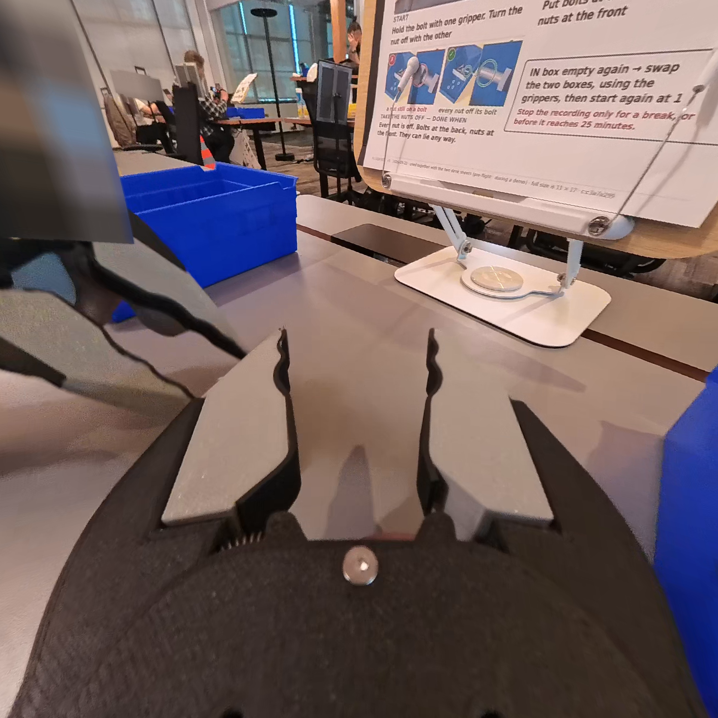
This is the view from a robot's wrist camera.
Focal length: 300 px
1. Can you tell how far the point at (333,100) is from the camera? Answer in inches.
82.0
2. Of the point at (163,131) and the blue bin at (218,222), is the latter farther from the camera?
no
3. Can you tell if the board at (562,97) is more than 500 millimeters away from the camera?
no
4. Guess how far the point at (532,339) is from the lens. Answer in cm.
29.9
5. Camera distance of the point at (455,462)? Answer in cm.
7.2
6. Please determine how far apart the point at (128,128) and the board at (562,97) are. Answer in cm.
617.9
